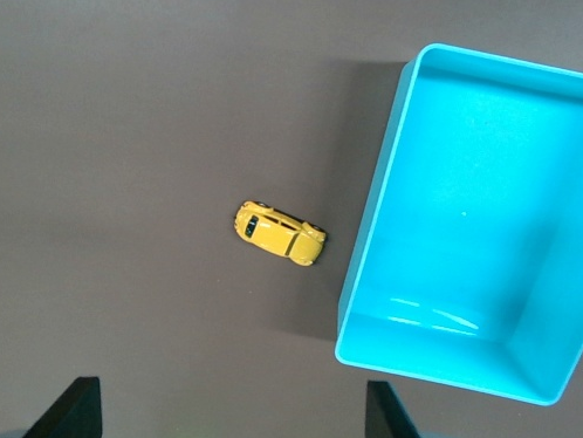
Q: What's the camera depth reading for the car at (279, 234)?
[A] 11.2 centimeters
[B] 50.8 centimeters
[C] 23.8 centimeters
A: [B] 50.8 centimeters
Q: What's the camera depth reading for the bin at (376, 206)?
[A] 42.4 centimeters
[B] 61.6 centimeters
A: [A] 42.4 centimeters
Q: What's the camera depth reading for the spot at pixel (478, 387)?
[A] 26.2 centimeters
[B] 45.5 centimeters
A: [B] 45.5 centimeters
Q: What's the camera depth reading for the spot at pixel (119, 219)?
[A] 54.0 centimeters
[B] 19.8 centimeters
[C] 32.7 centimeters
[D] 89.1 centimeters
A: [A] 54.0 centimeters
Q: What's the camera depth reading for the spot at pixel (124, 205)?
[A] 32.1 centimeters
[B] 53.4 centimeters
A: [B] 53.4 centimeters
